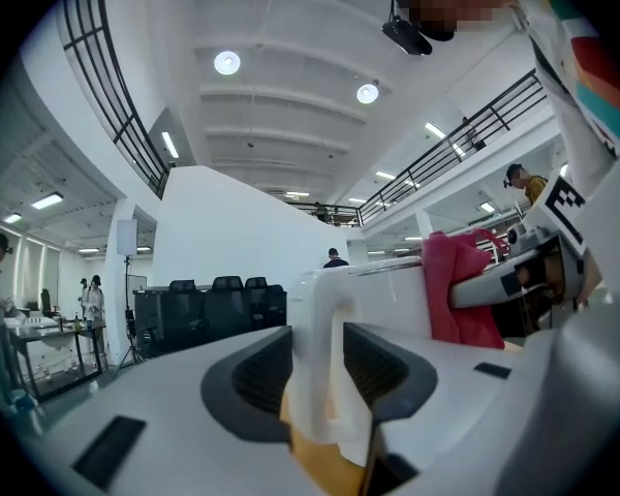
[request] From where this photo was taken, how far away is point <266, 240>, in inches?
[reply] roughly 118.3in
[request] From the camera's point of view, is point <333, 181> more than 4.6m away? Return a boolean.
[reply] true
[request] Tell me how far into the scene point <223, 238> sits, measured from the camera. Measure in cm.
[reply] roughly 272.4cm
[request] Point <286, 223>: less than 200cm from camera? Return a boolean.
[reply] false
